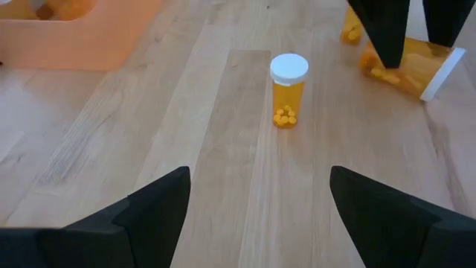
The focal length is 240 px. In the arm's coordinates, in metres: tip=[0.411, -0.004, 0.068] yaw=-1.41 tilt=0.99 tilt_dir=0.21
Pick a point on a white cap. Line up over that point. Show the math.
White cap: at (290, 65)
Spot straight below the gripper: (263, 226)
Gap right in the image ≈ 0.025 m
Gap up in the image ≈ 0.089 m
Image right, in the arm's axes = (cos(yaw), sin(yaw)) = (cos(-1.41), sin(-1.41)) = (0.160, -0.987)
Image up, in the arm's axes = (-sin(yaw), cos(yaw)) = (0.987, 0.160)
Move = gap right * image right + gap up * image up = 0.025 * (0.160, -0.987) + 0.089 * (0.987, 0.160) = (0.092, -0.010) m
Target = tip + move = (0.411, -0.004) + (0.092, -0.010) = (0.503, -0.014) m
Length of the move = sqrt(0.092^2 + (-0.010)^2) = 0.093 m
Already lined up (within 0.02 m)? 0.093 >= 0.02, so no
